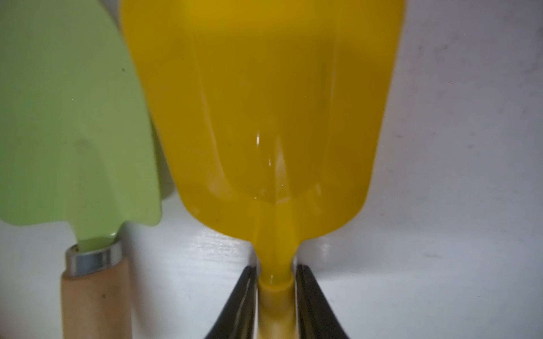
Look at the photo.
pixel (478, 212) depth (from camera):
86 millimetres.
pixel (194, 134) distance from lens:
70 millimetres.
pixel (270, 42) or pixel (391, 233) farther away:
Pixel (391, 233).
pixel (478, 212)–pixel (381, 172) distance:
49 millimetres.
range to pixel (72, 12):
63 millimetres.
